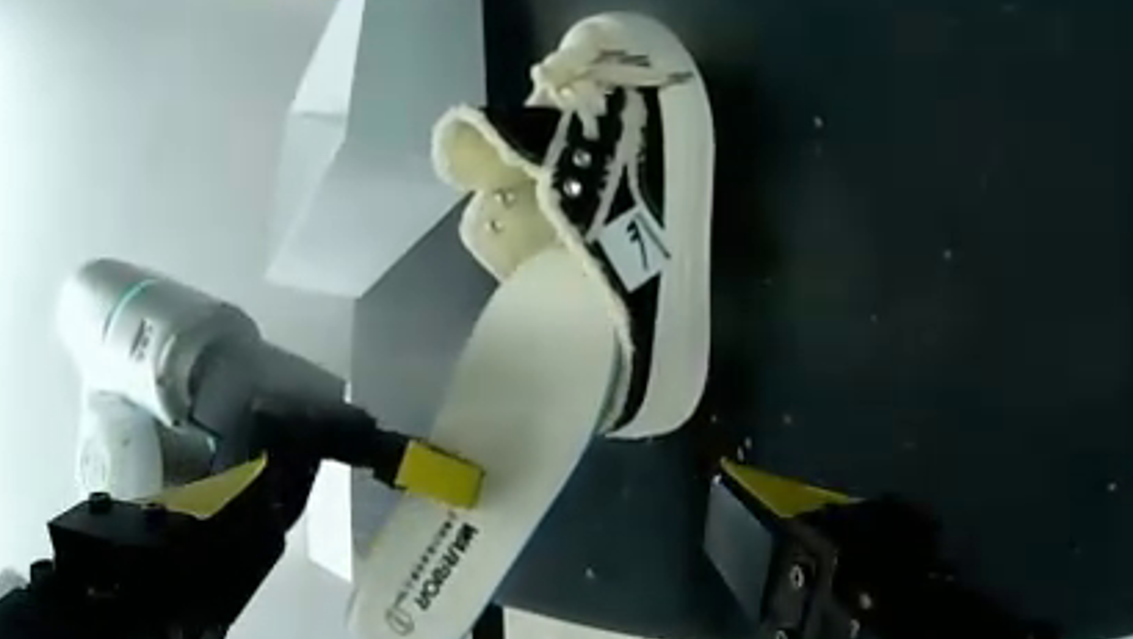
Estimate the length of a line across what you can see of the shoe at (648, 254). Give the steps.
Actual span ≈ 17.1 cm
Opposite edges: (534, 87), (710, 345)
Apparent span = √((710 - 534)² + (345 - 87)²) = 312 px
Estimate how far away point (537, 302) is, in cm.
29.8
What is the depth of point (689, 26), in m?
0.34
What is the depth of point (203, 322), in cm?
34.2
